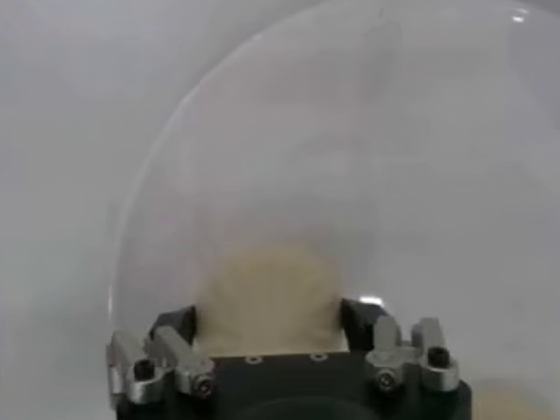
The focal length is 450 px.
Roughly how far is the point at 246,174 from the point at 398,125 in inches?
3.34

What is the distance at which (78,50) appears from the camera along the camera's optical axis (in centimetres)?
23.0

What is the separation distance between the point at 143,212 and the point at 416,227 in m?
0.144

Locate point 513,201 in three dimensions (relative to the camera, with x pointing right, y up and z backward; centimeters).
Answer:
(12.6, 0.4, -25.1)

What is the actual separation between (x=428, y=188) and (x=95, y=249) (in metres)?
0.181

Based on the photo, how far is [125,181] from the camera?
232mm

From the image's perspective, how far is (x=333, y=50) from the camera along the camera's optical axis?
0.232 m

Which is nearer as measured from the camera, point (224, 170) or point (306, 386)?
point (306, 386)

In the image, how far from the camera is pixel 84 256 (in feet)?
0.754

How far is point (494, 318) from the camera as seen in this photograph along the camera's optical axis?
0.824 ft

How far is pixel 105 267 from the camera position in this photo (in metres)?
0.231

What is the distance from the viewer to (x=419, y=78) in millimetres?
240

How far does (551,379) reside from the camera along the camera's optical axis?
0.835 feet

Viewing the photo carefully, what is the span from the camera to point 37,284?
0.746 feet

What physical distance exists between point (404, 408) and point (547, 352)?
15.8cm

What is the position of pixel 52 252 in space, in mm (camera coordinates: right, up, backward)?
(-121, -22, -228)

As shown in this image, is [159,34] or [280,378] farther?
[159,34]

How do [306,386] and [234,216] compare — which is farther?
[234,216]

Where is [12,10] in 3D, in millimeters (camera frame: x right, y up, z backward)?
(-142, 106, -227)

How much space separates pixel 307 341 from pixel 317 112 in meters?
0.117

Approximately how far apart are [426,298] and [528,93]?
4.79 inches
